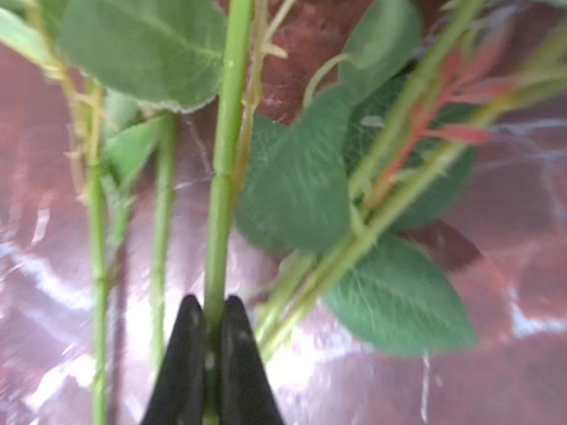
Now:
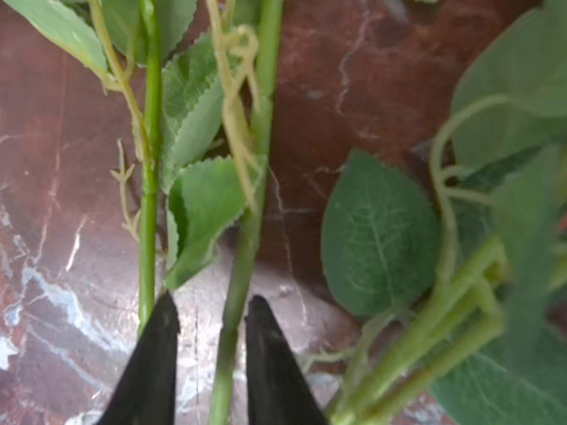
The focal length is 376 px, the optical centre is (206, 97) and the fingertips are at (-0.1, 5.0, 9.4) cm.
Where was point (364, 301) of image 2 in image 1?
[269, 238]
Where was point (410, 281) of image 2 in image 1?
[306, 218]
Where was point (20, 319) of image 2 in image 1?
out of view
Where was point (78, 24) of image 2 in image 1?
[20, 26]
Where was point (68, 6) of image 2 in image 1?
[11, 12]
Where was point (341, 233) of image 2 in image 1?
[245, 183]
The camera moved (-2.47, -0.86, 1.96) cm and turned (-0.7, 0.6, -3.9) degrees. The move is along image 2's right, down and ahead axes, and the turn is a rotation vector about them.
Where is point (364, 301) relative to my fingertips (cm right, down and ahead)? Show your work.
Same point in image 1: (269, 238)
Lens distortion: small
With the camera's turn undone = (269, 238) rotated by (0.7, -0.6, 3.9) degrees = (255, 236)
Shift in x = 255 - 364 = -109 px
Pixels from centre = 255 - 206 = 49 px
Depth = (focal length * move right - pixels from centre * move ahead) / shift = (376 * (-2.47) - 49 * 1.96) / (-109) = (-928.72 - 96.04) / (-109) = -1024.76 / (-109) = 9.4 cm
Right of the camera: about 3.9 cm
Down from the camera: about 4.8 cm
From the fingertips = (right, down, depth) - fingertips = (3.9, 4.8, 9.4) - (-0.1, 5.0, 9.4) = (4.0, -0.2, 0.0) cm
Between the fingers? maybe
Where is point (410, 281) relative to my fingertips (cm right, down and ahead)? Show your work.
Same point in image 1: (306, 218)
Lens distortion: small
With the camera's turn undone = (306, 218) rotated by (0.7, -0.6, 3.9) degrees = (293, 219)
Shift in x = 293 - 410 = -117 px
Pixels from centre = 293 - 206 = 87 px
Depth = (focal length * move right - pixels from centre * move ahead) / shift = (376 * (-2.47) - 87 * 1.96) / (-117) = (-928.72 - 170.52) / (-117) = -1099.24 / (-117) = 9.4 cm
Right of the camera: about 5.1 cm
Down from the camera: about 4.3 cm
From the fingertips = (right, down, depth) - fingertips = (5.1, 4.3, 9.4) - (-0.1, 5.0, 9.4) = (5.2, -0.7, 0.0) cm
Between the fingers? no
